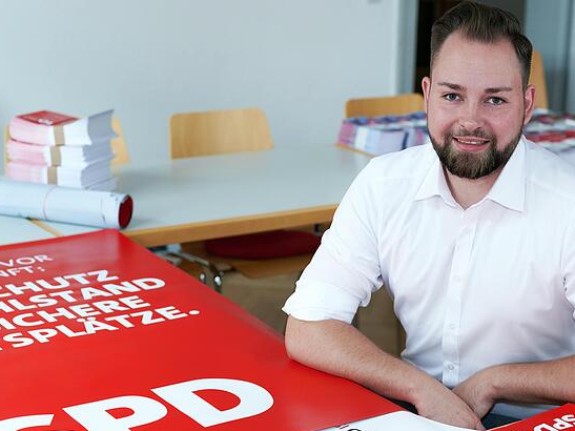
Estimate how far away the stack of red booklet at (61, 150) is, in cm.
268.6
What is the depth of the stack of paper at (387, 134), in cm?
333.8
